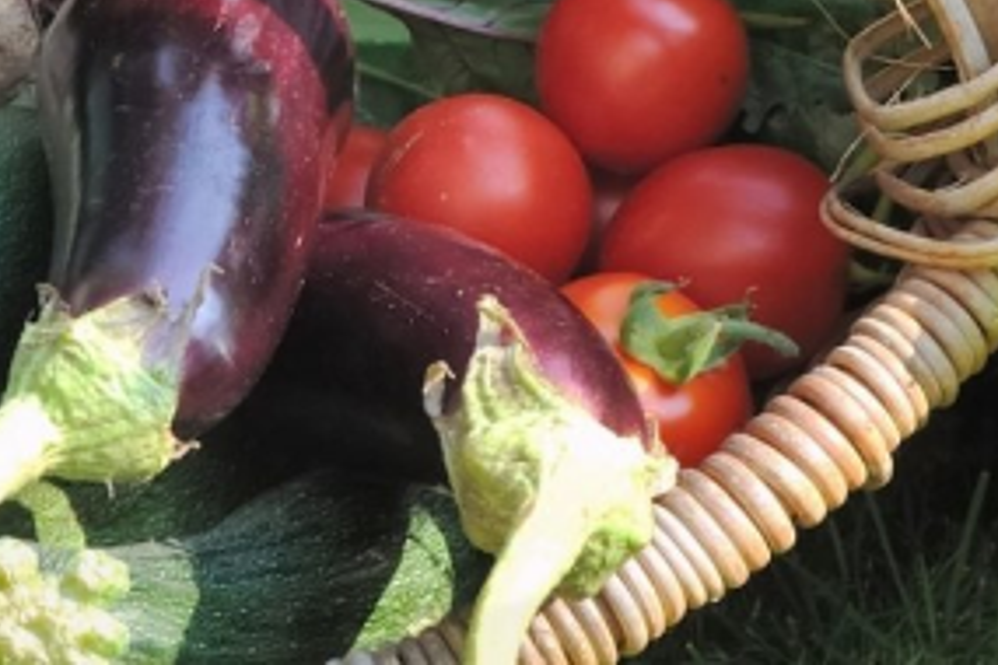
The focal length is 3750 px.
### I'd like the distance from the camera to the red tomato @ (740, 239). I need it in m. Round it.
0.92 m, roughly.

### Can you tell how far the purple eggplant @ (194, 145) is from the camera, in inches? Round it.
Looks like 33 in.

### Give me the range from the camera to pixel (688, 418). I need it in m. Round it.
Somewhere near 0.88 m.

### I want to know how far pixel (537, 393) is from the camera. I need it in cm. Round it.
77 cm.

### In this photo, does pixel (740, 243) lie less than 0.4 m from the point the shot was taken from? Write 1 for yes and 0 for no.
0

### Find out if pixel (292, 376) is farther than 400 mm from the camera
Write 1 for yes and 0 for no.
1

